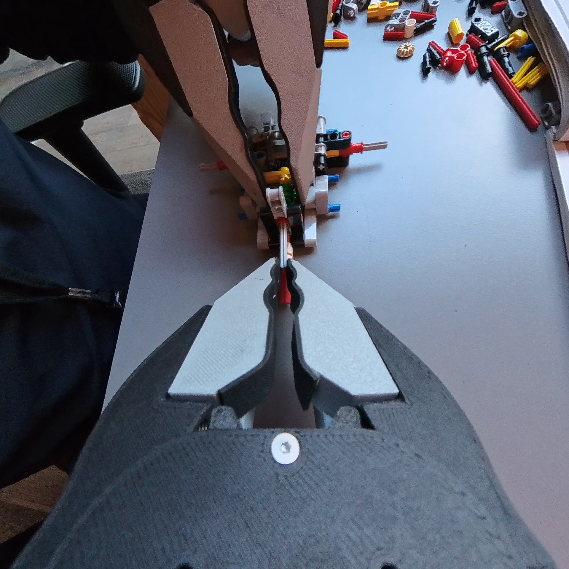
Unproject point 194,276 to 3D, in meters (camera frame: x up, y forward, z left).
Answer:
(0.006, 0.179, 0.067)

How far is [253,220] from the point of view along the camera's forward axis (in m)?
0.180

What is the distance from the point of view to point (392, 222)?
0.156 meters

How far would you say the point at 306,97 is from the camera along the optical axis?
116mm

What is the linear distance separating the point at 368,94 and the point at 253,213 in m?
0.136

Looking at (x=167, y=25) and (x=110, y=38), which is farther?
(x=110, y=38)

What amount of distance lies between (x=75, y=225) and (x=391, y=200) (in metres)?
0.277

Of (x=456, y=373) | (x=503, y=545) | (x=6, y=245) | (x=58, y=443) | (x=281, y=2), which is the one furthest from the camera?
(x=58, y=443)

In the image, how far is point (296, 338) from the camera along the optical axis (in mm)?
83

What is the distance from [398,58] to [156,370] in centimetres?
27.3

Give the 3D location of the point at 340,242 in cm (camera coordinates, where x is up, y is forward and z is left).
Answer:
(2.8, 16.1, -3.8)

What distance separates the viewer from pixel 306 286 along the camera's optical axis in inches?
4.28

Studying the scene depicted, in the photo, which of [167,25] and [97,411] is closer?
[167,25]

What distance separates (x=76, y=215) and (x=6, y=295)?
9.7 centimetres

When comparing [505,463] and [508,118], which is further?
[508,118]

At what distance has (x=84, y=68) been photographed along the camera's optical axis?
316mm

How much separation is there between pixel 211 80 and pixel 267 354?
0.131 metres

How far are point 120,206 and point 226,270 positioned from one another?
0.718 feet

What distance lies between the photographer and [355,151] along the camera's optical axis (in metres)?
0.164

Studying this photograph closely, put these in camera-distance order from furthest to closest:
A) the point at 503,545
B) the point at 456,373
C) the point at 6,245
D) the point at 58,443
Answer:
the point at 58,443, the point at 6,245, the point at 456,373, the point at 503,545

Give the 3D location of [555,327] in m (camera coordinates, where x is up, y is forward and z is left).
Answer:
(-0.022, 0.121, -0.138)

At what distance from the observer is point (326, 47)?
212 millimetres

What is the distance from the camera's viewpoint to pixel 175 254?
0.619 ft
